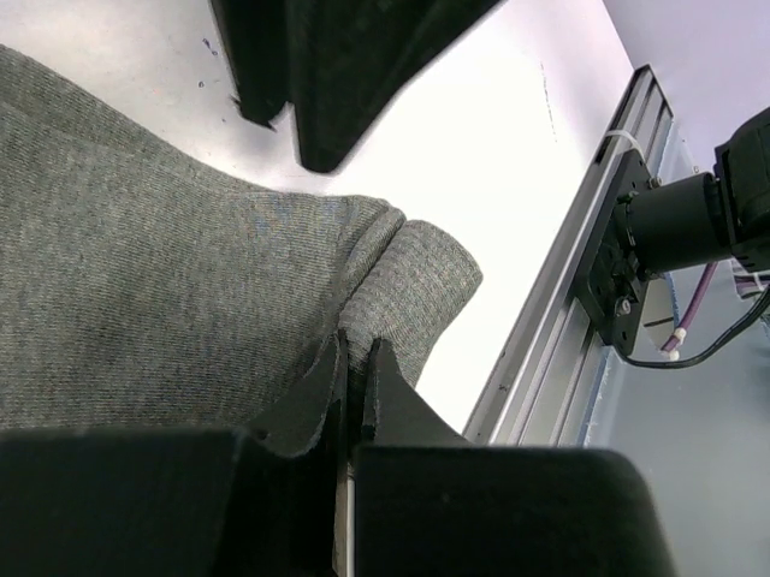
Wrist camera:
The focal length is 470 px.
the metal edge rail located at (566, 301) offset from gripper (L/R):
Right 5 inches
forward distance from the gripper tips along the tool axis to the metal edge rail located at (566, 301):
4 inches
